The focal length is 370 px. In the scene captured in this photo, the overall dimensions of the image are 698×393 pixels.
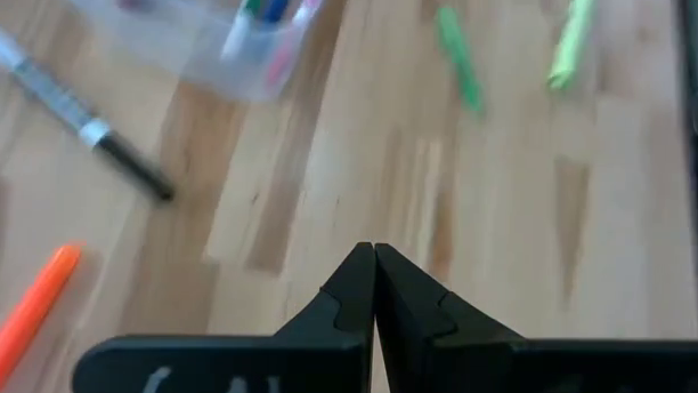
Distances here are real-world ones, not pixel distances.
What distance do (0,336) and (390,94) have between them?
250mm

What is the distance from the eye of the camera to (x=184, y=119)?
0.217 meters

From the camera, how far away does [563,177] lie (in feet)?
0.910

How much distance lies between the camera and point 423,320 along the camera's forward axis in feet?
0.210

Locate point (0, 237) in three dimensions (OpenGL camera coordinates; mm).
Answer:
(-173, -20, -179)

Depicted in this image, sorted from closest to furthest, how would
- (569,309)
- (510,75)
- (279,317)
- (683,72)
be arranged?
(279,317) < (569,309) < (510,75) < (683,72)

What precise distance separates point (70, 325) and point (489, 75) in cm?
30.9

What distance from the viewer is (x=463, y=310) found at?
0.221 feet

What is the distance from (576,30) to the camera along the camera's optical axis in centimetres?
29.8

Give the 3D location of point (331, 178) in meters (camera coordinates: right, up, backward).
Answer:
(-0.011, 0.011, -0.231)

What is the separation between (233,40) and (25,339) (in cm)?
19.6

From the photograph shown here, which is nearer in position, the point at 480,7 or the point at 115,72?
the point at 115,72

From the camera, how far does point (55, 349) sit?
0.570 feet

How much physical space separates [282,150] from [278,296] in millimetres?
87

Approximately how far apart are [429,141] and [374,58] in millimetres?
70

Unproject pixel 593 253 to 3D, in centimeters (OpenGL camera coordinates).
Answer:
(17.8, -4.1, -26.7)

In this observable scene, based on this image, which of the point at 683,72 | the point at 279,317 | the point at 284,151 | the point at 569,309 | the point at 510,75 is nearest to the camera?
the point at 279,317

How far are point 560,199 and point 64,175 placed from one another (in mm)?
317

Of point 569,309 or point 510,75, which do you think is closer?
point 569,309

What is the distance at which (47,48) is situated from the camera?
20.7 centimetres

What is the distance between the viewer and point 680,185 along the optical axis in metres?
0.305

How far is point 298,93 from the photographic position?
0.240 metres

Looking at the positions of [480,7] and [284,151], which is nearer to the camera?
[284,151]
